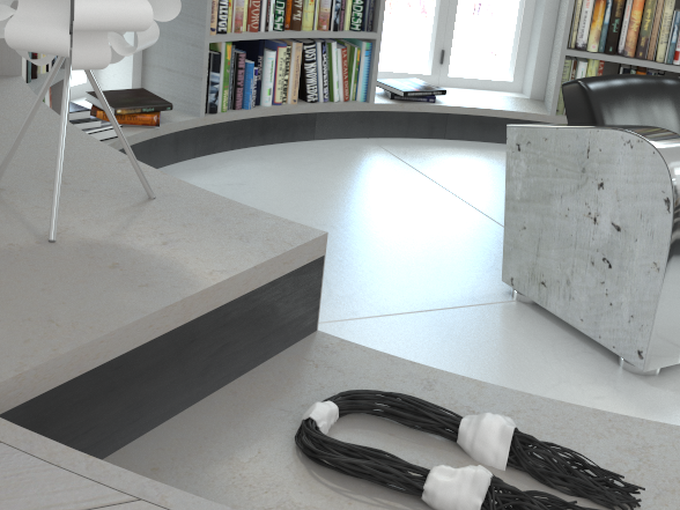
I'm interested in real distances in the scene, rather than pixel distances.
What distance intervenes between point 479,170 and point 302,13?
1.05 meters

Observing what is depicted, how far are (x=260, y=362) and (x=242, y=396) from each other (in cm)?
10

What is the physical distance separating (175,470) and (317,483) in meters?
0.18

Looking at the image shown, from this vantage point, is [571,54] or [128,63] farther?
[571,54]

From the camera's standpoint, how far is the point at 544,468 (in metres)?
1.35

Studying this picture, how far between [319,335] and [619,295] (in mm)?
1384

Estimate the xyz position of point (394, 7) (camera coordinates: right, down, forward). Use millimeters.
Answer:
(1674, -7604, 31070)

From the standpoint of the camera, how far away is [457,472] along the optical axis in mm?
1276

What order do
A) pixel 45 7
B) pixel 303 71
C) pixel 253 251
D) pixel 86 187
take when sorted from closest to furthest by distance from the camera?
1. pixel 45 7
2. pixel 253 251
3. pixel 86 187
4. pixel 303 71

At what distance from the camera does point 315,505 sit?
127 centimetres

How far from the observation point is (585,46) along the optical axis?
16.1 feet

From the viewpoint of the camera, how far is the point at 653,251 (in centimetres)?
269

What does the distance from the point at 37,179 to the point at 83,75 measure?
13.9 metres

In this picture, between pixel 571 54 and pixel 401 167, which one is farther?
pixel 571 54

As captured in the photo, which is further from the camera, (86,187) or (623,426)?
(86,187)

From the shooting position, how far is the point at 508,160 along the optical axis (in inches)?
126

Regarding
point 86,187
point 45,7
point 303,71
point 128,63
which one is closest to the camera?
point 45,7

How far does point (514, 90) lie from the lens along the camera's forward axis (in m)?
5.45

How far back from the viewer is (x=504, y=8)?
104 ft

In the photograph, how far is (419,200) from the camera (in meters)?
4.09

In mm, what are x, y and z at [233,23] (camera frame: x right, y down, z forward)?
(-447, -968, 4288)

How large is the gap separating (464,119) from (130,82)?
1.62 metres

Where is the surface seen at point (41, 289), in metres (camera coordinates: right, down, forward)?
(-0.38, 0.04, 1.36)
